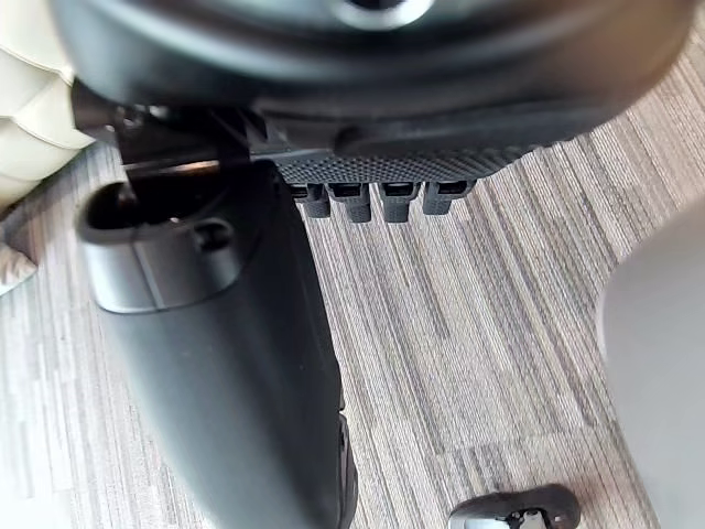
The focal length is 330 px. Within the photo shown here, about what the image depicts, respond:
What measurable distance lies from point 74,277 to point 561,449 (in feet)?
4.068

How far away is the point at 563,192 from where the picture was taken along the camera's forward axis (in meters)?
0.545

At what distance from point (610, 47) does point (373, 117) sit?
0.035m

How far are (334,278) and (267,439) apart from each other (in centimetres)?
60.5

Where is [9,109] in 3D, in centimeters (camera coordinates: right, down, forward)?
(-84.2, -38.5, 76.6)

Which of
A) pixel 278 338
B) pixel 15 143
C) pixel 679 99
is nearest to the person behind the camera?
pixel 278 338

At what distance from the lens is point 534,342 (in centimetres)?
53.4

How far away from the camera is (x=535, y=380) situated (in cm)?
52.7

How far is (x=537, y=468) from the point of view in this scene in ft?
1.680

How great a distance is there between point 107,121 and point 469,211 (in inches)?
23.45

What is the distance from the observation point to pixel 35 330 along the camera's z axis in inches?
39.12

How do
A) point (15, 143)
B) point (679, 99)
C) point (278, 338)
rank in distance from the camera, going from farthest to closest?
1. point (15, 143)
2. point (679, 99)
3. point (278, 338)

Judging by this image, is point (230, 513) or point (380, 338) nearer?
point (230, 513)

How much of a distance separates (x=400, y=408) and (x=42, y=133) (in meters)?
1.141

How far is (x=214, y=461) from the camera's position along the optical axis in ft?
0.200

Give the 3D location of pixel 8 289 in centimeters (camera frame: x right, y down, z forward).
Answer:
(-116.4, 6.4, 107.2)

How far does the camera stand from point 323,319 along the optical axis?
77 mm

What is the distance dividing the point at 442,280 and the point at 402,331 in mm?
117

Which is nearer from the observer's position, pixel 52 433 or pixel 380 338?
pixel 380 338

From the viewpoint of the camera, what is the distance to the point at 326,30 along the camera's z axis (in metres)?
0.043

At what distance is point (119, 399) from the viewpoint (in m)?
0.831

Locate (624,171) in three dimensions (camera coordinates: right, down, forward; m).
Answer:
(0.415, -0.155, 0.519)

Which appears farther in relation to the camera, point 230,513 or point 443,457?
point 443,457
